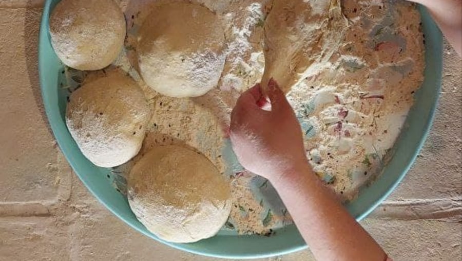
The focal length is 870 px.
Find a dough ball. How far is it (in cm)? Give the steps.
Location: (179, 195)
Edges: (134, 166), (224, 223)
Apparent span = √((224 − 134)² + (223 − 166)²) = 107 px
Physical span ≈ 15.0 cm
Distance = focal length × physical span / apparent span = 870 × 15.0 / 107 = 122.0 cm
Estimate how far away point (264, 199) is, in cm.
129.6
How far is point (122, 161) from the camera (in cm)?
125.3
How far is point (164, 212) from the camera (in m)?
1.214
